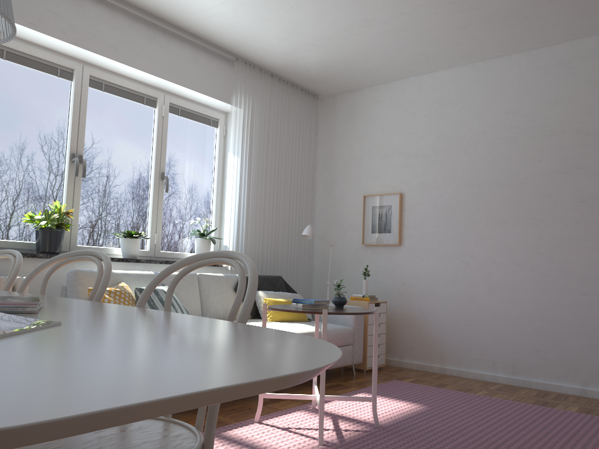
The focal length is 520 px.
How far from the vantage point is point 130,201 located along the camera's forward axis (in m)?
4.36

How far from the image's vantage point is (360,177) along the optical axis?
556 centimetres

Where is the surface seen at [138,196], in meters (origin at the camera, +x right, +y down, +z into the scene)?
(-1.37, -0.31, 4.43)

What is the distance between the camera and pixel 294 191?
219 inches

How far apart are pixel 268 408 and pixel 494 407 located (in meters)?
1.54

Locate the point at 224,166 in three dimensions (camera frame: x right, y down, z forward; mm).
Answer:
(-739, -667, 5142)

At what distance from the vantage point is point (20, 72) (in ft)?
12.1

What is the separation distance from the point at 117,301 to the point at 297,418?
1.31 meters

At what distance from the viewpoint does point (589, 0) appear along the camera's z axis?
3.72 metres

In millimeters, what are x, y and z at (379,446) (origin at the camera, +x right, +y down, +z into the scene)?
(403, 1077, 2617)

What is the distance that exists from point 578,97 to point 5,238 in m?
4.55

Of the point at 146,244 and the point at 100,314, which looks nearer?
the point at 100,314

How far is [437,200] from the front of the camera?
4.99 m

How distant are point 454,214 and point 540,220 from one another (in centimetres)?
77

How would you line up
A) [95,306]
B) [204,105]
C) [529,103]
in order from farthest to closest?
[204,105], [529,103], [95,306]

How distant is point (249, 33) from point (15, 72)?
1.85 m

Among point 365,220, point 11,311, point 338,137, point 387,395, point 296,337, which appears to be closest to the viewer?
point 296,337

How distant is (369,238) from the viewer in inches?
212

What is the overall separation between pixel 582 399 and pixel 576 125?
218cm

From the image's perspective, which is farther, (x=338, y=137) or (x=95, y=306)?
(x=338, y=137)

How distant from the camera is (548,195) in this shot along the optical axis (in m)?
4.36

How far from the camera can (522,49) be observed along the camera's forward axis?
4544 mm

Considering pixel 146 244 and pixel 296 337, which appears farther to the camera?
pixel 146 244
